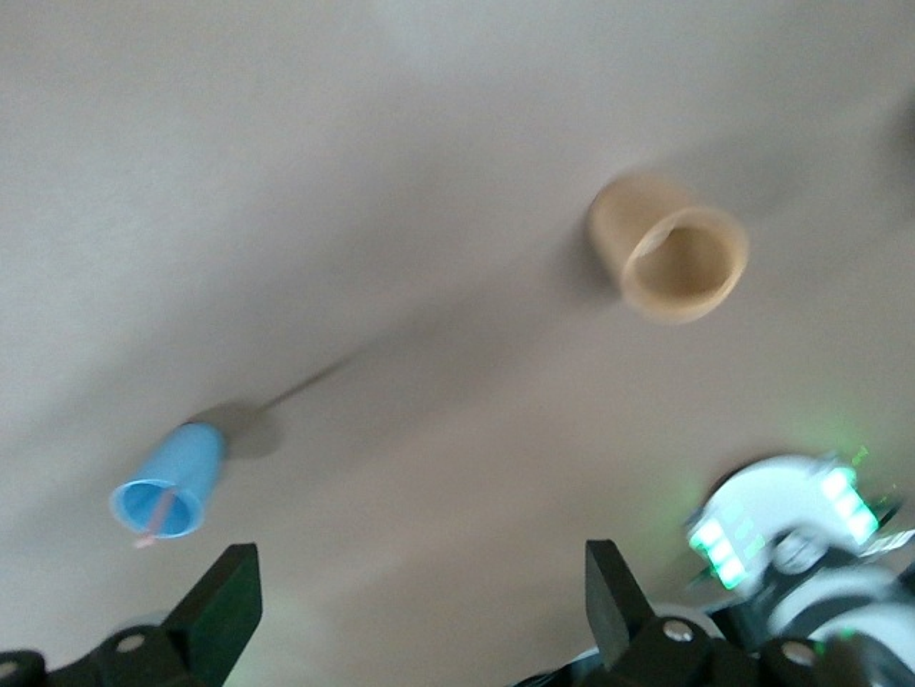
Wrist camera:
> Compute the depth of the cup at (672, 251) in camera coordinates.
around 18.8in
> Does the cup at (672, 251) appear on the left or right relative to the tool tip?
right
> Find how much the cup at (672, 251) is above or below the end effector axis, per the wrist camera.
up 4.1in
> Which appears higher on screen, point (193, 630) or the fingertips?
the fingertips
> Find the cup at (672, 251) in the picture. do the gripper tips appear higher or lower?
lower
